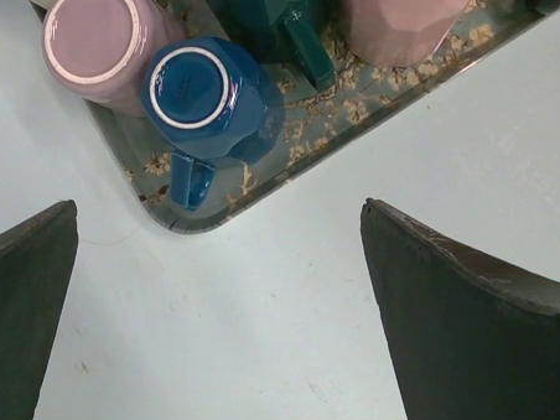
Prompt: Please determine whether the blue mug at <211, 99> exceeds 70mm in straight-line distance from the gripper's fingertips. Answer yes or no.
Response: yes

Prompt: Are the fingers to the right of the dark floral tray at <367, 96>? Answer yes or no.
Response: no

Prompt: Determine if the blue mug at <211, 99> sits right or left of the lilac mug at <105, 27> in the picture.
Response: right

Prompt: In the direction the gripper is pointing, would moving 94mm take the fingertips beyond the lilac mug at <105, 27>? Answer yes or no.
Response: no

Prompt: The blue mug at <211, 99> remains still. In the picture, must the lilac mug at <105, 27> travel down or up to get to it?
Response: down

